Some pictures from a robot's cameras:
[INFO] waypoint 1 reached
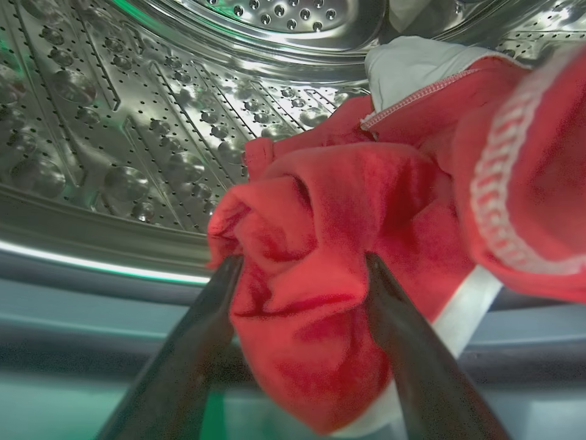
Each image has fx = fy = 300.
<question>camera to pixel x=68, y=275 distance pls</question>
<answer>About 110 mm.</answer>
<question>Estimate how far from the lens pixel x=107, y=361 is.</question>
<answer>About 104 mm.</answer>
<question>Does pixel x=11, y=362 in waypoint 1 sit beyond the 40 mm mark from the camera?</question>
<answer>Yes.</answer>
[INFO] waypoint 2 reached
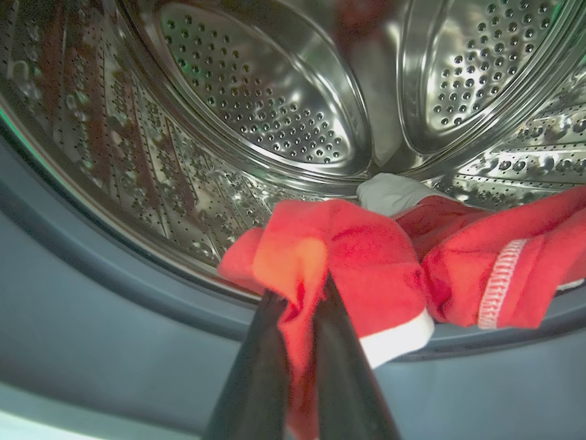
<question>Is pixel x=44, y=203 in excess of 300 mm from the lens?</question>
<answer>No.</answer>
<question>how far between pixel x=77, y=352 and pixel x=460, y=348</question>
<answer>About 196 mm.</answer>
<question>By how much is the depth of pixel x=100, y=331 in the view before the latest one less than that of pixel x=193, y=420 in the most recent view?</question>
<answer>38 mm.</answer>
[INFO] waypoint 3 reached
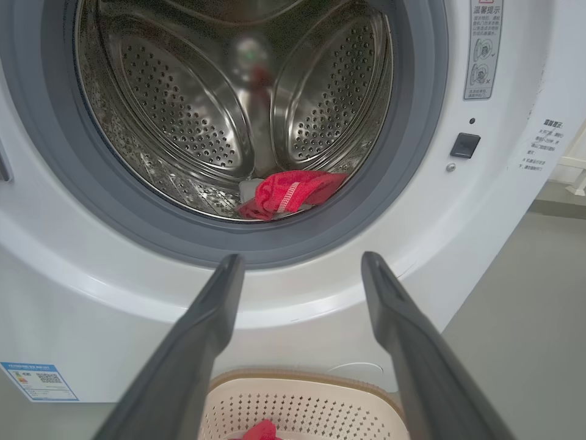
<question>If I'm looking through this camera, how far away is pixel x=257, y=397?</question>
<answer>About 407 mm.</answer>
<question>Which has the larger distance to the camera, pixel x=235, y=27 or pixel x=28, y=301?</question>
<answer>Pixel x=235, y=27.</answer>
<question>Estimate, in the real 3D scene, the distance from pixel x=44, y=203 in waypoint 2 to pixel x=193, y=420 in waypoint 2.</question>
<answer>About 126 mm.</answer>
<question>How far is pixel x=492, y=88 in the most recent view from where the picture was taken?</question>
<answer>About 233 mm.</answer>
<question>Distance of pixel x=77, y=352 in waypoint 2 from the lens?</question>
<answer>About 128 mm.</answer>
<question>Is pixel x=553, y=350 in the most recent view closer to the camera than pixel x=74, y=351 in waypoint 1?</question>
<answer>No.</answer>
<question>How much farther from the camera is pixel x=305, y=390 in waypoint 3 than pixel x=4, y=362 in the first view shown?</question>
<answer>312 mm.</answer>
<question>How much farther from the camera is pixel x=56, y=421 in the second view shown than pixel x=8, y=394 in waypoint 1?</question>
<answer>24 mm.</answer>
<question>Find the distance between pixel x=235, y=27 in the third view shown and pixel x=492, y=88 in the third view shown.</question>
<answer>About 387 mm.</answer>
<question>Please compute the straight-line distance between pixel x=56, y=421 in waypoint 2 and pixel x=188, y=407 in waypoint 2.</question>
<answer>About 55 mm.</answer>
